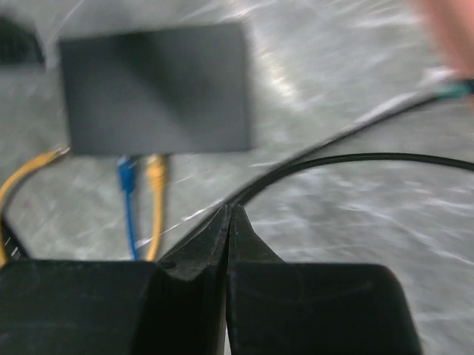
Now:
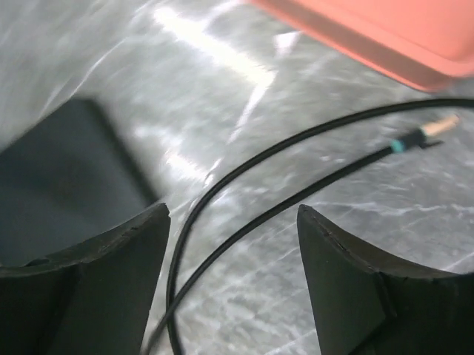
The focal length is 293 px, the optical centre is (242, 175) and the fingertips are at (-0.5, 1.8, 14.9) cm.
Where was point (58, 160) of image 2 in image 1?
[190, 69]
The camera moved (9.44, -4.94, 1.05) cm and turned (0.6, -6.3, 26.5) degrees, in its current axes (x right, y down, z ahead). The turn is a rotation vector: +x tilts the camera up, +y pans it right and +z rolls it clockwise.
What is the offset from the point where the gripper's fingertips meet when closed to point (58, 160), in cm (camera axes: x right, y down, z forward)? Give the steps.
Match in image 1: (190, 69)
Lens distortion: small
With the camera's turn undone = (190, 69) rotated by (-0.6, 6.3, -26.5) degrees = (182, 101)
Disparity in x = 182 - 58 = 124 px
Pixels from centre = 182 - 242 = -60 px
Depth = (focal length · move right - pixels from centre · move ahead) / disparity = (293 · 9.44 - (-60) · 1.05) / 124 = (2765.92 - (-63)) / 124 = 2828.92 / 124 = 22.8 cm
Right of the camera ≈ -14.5 cm
Down from the camera ≈ -1.2 cm
From the fingertips = (right, down, depth) - fingertips = (-14.5, -1.2, 22.8) - (-0.5, 1.8, 14.9) = (-14.0, -3.0, 7.9) cm
Is that point where the fingertips would close? no
